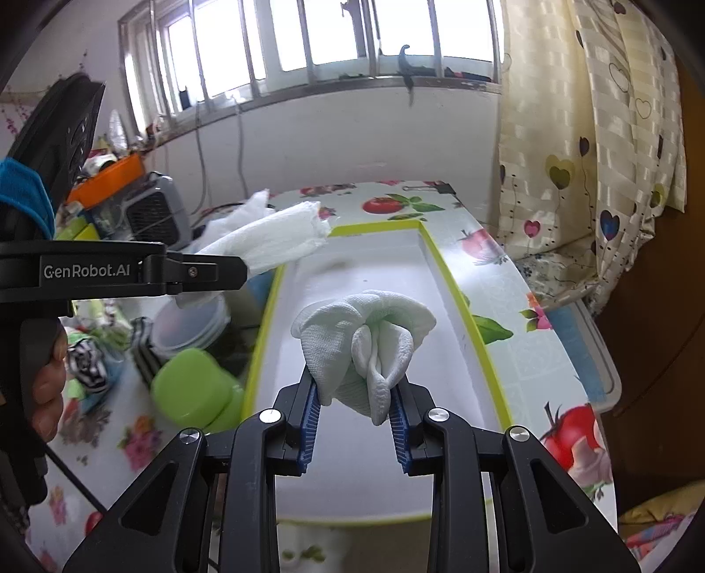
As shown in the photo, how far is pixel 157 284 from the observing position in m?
0.08

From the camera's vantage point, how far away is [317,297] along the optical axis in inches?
10.29

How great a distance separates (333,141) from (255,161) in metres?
0.20

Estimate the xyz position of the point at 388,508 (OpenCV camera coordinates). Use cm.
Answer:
(2.2, 12.2, 12.0)

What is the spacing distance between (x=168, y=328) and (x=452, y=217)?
37.3 centimetres

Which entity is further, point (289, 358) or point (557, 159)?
point (557, 159)

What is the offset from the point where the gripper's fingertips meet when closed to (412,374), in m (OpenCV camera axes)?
(0.044, 0.021, 0.059)

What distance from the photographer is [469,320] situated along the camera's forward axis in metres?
0.18

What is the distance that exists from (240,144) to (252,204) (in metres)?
0.43

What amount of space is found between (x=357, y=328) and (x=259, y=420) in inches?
2.03

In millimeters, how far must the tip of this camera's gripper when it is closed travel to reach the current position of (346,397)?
24

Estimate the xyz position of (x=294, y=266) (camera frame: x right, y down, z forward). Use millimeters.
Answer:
(-62, -33, 298)

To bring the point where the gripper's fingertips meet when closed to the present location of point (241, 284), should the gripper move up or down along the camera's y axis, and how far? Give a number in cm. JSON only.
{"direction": "up", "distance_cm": 4.3}

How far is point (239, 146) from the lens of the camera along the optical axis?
55.9 centimetres

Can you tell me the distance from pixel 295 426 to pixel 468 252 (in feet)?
0.93

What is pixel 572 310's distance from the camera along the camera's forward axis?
59.8 cm

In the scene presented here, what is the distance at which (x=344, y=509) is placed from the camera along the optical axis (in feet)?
0.40

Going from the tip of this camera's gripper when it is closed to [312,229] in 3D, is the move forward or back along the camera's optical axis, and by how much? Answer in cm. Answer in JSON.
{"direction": "forward", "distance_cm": 2.3}

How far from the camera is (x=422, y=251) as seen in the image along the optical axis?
11.76 inches

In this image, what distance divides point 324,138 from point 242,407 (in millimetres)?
578

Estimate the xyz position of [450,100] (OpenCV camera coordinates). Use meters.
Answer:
(0.216, -0.422, 0.444)

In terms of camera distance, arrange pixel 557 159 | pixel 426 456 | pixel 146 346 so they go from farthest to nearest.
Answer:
pixel 557 159, pixel 146 346, pixel 426 456

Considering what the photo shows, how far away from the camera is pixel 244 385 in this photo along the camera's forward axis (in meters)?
0.20

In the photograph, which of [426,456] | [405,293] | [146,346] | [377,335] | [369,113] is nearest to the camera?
[426,456]

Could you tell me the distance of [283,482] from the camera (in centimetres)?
13.7

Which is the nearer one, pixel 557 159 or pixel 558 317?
pixel 557 159

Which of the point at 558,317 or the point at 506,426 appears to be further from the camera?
the point at 558,317
